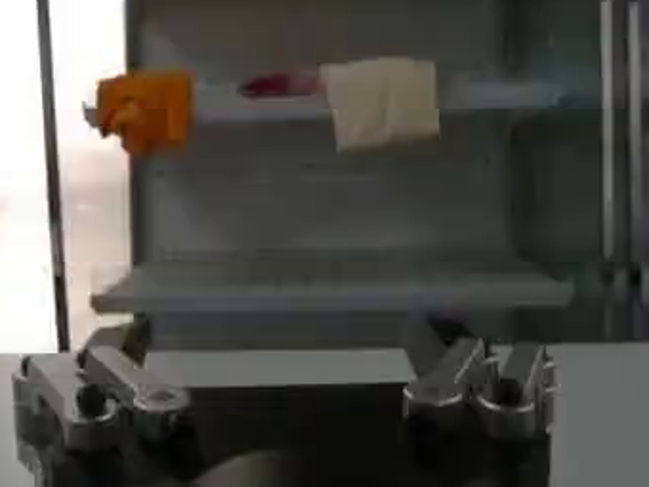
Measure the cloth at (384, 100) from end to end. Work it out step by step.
True size ≈ 18.8 cm
Endpoints: (331, 108), (435, 94)
Size in the image = √((435 - 331)² + (108 - 94)²) = 105 px
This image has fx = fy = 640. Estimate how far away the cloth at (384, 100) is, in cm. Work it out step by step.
Depth = focal length · true size / size in the image = 640 · 18.8 / 105 = 114.6 cm
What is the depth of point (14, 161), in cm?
186.6
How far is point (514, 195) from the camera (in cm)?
147.0
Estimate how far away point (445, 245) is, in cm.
151.0
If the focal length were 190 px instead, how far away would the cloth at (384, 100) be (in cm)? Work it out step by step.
Depth = focal length · true size / size in the image = 190 · 18.8 / 105 = 34.0 cm
